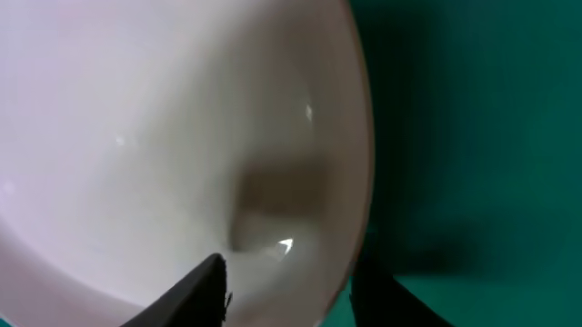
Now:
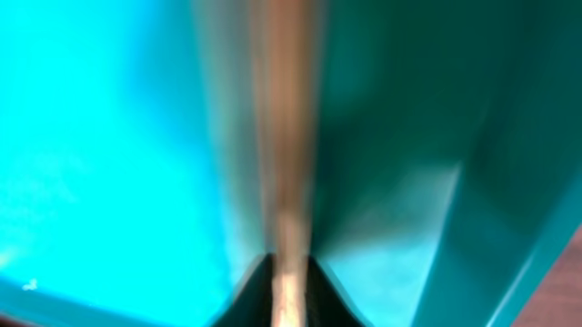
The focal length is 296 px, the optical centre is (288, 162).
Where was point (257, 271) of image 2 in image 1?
on the gripper
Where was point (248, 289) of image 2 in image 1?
on the gripper
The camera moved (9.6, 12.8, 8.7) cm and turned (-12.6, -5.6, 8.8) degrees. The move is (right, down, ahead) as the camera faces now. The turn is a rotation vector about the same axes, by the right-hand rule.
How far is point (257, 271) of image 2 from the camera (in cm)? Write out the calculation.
Same point in image 1: it moves with the camera, so can't triangulate
Depth by eye ≈ 7.9 cm
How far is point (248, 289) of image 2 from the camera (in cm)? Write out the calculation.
Same point in image 1: it moves with the camera, so can't triangulate
Depth by eye ≈ 7.0 cm
